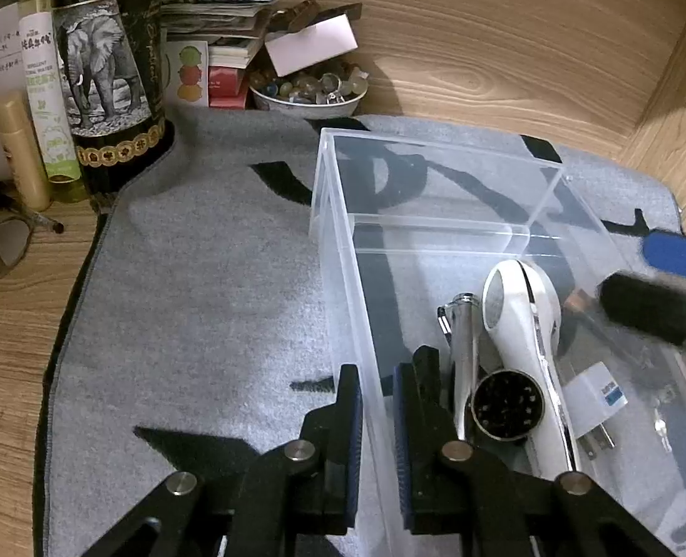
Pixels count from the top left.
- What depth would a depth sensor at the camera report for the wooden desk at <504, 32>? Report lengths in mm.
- Roughly 329 mm.
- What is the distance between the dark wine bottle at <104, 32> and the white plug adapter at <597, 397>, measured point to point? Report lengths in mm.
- Best guess: 316 mm.
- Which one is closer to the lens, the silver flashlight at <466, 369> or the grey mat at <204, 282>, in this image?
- The silver flashlight, by the look of it.
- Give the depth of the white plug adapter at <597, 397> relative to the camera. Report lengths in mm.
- I'd say 150 mm.
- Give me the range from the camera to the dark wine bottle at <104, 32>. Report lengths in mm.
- Around 143 mm.
